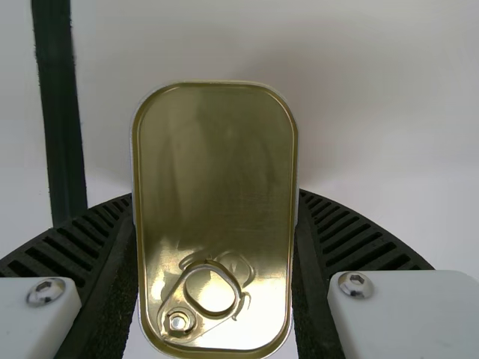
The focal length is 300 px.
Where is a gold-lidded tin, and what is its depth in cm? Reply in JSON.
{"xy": [215, 172], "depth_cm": 9.3}
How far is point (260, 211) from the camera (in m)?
0.094
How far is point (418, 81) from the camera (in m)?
0.142
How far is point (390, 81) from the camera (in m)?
0.142
